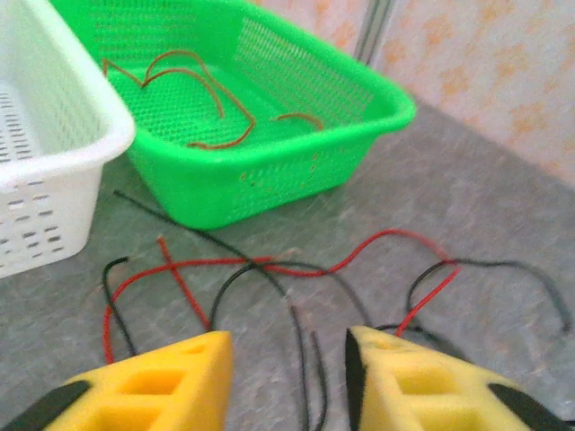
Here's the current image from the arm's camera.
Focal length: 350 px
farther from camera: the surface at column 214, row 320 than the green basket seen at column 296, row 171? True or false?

False

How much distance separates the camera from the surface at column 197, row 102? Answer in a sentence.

Looking through the camera, the surface at column 197, row 102 is about 434 millimetres away.

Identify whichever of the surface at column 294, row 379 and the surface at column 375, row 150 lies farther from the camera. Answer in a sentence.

Depth comparison of the surface at column 294, row 379 and the surface at column 375, row 150: the farther is the surface at column 375, row 150.

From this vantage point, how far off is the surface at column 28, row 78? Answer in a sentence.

From the lens, the surface at column 28, row 78 is about 331 millimetres away.

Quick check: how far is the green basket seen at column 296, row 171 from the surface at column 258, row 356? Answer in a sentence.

The actual distance between the green basket seen at column 296, row 171 and the surface at column 258, row 356 is close to 135 millimetres.

